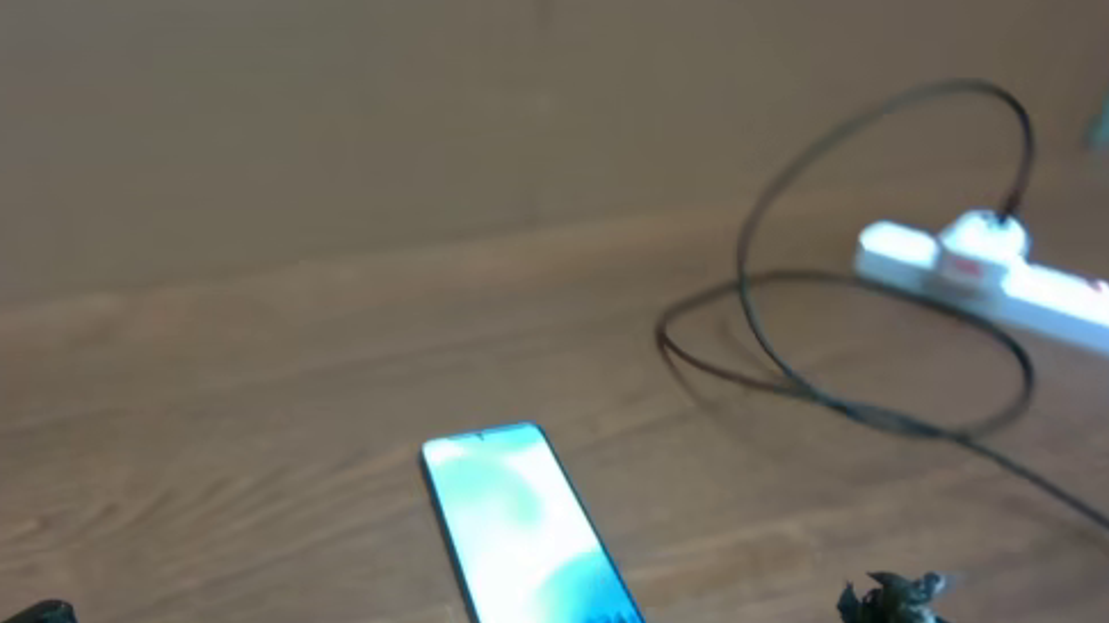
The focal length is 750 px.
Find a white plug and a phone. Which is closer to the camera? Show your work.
White plug: pixel (964, 265), depth ≈ 53.7 cm
Phone: pixel (553, 610), depth ≈ 34.7 cm
Comparison: 34.7 < 53.7
Closer: phone
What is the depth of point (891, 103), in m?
0.735
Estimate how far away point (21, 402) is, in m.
0.487
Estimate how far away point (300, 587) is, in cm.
36.8
